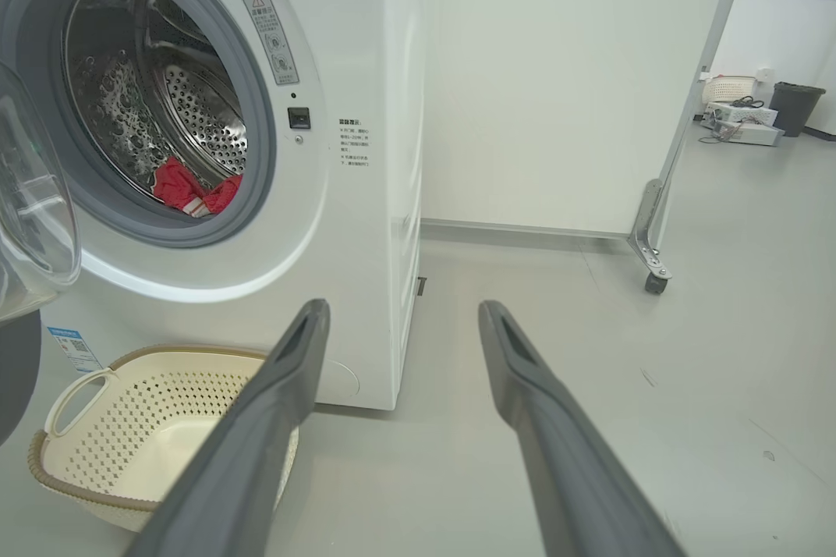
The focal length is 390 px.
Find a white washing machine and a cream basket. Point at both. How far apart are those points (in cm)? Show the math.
White washing machine: at (358, 230), depth ≈ 40.8 cm
Cream basket: at (147, 417), depth ≈ 54.7 cm
Difference across the image ≈ 40.3 cm
Depth difference = 54.7 − 40.8 = 13.9 cm
Straight-line distance = √(difference across the image² + depth difference²) = √(40.3² + 13.9²) = 42.6 cm
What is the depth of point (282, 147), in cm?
38.7
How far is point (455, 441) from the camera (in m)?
0.558
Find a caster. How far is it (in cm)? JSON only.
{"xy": [652, 281], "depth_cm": 86.1}
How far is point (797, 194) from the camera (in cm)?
138.3
